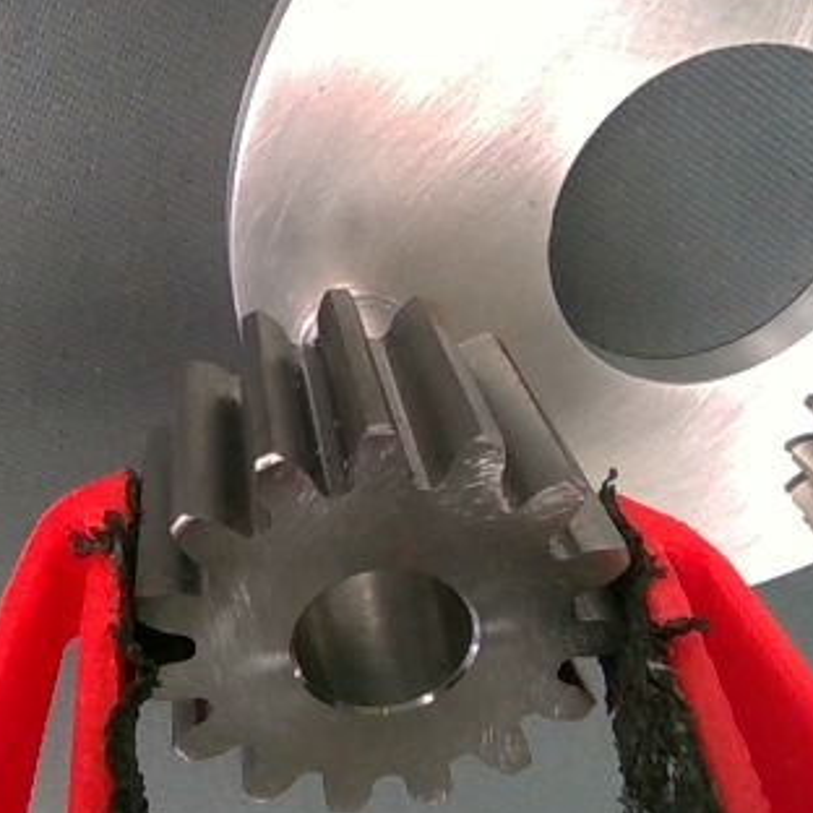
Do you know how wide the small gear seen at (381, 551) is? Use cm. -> 3.8 cm
